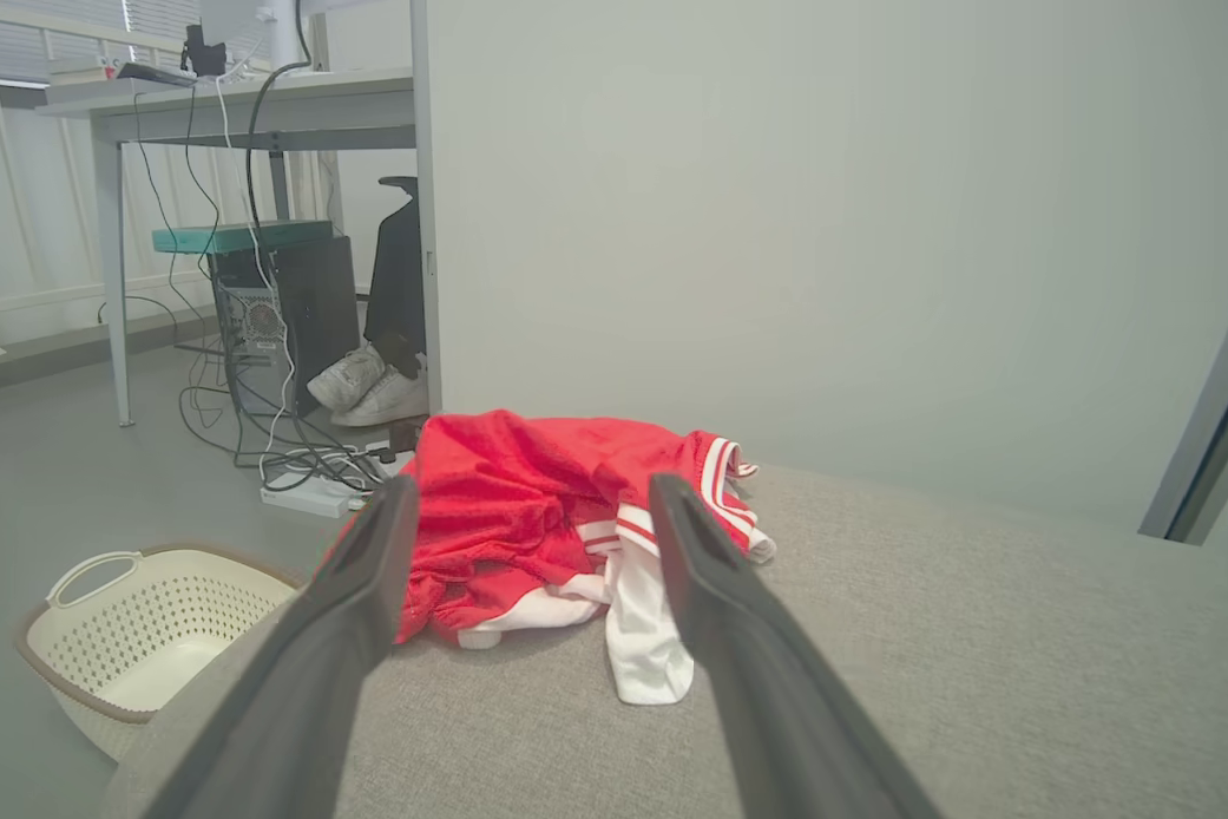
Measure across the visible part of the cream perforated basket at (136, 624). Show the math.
Physical size ≈ 25.0 cm
Opposite edges: (58, 698), (217, 549)
Size in the image = sqrt((217 - 58)^2 + (698 - 549)^2) = 218 px
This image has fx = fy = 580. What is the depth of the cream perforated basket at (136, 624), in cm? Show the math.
Depth = focal length * physical size / size in the image = 580 * 25.0 / 218 = 66.5 cm
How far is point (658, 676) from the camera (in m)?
0.268
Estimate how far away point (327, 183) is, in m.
3.053
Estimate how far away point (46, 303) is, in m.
1.981
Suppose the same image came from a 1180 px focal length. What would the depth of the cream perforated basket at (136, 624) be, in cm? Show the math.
Depth = focal length * physical size / size in the image = 1180 * 25.0 / 218 = 135.3 cm
